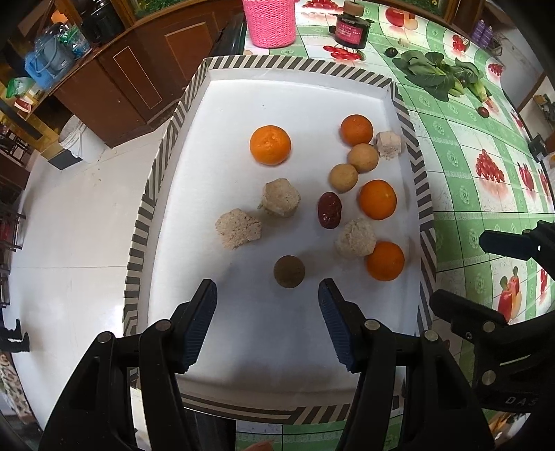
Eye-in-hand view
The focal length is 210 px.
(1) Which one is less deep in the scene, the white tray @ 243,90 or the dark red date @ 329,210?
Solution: The dark red date.
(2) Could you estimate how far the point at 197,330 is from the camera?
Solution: 0.080 m.
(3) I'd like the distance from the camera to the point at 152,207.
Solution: 0.149 m.
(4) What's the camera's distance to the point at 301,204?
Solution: 0.171 m.
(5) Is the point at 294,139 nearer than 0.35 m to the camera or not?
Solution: Yes.
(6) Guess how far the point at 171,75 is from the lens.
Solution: 0.929 m.
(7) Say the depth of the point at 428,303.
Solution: 0.121 m.
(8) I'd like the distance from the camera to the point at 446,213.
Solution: 0.165 m.
